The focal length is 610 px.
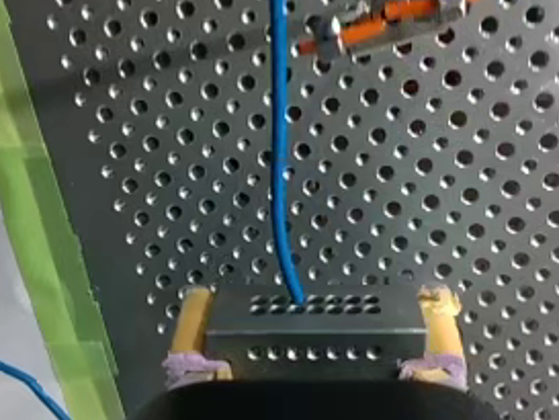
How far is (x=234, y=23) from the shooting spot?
1.007 ft

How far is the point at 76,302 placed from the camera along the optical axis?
15.00 inches

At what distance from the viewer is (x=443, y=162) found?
1.023 ft

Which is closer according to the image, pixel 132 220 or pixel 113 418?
pixel 132 220

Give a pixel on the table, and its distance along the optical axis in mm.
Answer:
(537, 265), 321 mm

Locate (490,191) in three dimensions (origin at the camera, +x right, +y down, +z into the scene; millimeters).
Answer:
(108, -9, 312)

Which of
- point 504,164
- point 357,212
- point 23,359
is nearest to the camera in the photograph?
point 504,164

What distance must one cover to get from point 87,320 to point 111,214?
0.075m

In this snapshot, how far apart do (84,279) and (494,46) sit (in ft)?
0.861

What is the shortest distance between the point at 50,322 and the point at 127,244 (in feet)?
0.261

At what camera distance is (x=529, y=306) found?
329 mm

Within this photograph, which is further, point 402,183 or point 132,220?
point 132,220

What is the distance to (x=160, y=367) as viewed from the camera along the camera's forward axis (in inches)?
15.58

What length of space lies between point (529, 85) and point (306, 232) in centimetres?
13.6

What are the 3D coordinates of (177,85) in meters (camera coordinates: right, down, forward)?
(-0.053, -0.065, 0.323)

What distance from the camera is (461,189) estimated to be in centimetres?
31.5

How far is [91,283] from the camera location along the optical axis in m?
0.375

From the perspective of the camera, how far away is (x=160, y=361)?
1.270 feet
